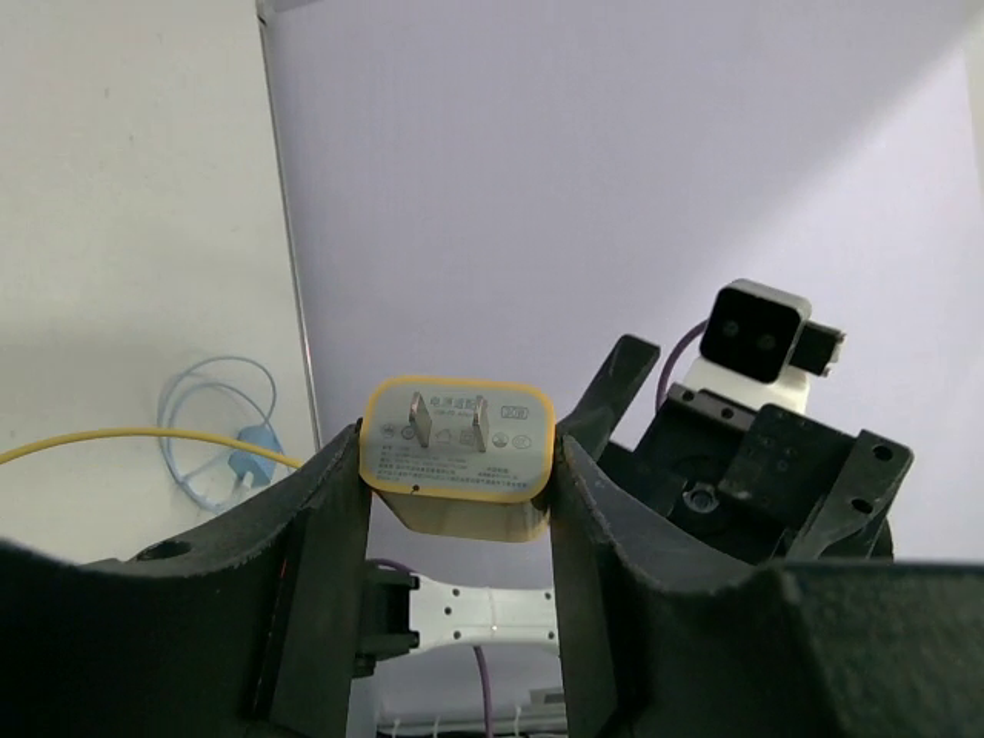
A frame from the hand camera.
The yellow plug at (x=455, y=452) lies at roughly 0.13 m from the camera.
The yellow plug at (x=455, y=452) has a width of 0.04 m.
